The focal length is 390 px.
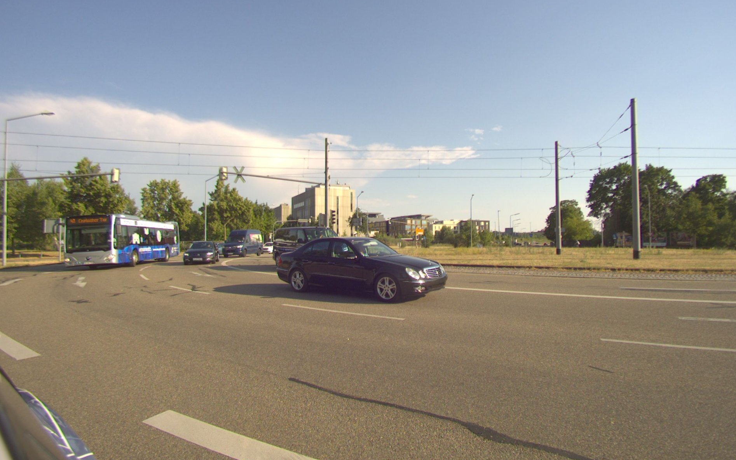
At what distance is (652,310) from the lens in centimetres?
753

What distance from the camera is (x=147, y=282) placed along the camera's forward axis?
48.1ft

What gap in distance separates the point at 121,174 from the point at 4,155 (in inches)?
308

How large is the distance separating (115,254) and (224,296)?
14679 mm

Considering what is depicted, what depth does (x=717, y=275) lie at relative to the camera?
1302 cm

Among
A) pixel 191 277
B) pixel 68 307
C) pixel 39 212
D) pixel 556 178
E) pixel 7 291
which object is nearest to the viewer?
pixel 68 307

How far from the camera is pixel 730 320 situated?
6.54m

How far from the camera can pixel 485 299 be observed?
917 cm

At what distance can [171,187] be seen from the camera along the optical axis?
46940 millimetres

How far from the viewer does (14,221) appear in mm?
36827

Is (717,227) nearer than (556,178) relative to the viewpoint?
No

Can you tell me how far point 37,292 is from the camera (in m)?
12.2

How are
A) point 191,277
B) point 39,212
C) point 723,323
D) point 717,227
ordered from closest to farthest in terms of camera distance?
point 723,323 → point 191,277 → point 39,212 → point 717,227

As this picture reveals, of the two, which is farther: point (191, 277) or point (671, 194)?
point (671, 194)

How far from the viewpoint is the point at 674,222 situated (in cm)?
6077

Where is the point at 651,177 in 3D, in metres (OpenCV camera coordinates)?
(52.35, -9.41, 72.64)

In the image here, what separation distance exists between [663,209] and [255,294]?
87.8 m

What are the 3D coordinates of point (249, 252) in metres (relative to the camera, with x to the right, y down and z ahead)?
(-11.16, 2.05, 36.22)

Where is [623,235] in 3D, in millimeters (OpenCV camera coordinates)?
(50677, 1058, 77769)

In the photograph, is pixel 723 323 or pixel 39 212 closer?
pixel 723 323

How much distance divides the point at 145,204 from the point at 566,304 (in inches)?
1900

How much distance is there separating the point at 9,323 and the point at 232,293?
459 centimetres

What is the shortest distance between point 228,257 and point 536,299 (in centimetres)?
3093
